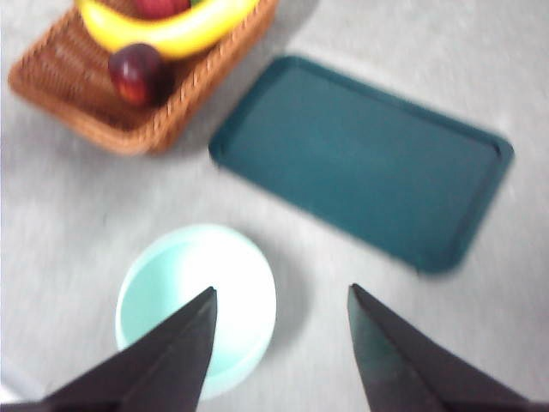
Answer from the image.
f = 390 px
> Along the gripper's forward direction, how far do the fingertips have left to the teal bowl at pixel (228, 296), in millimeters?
186 millimeters
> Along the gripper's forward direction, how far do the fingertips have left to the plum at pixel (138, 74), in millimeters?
290 millimeters
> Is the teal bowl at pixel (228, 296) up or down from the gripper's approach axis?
Down
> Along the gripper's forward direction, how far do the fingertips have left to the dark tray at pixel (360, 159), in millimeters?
267 millimeters
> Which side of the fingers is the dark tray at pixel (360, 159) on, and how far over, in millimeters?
Right: 78 millimeters
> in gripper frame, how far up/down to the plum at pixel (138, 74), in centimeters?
Up: 5.4 centimeters
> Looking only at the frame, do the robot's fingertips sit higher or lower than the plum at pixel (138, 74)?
Lower
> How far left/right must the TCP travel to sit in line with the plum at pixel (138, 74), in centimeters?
Left: 13.8 centimeters
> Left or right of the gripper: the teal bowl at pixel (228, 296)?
Left
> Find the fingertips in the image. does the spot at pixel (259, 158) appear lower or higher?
Higher
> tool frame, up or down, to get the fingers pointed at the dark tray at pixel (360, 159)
Down
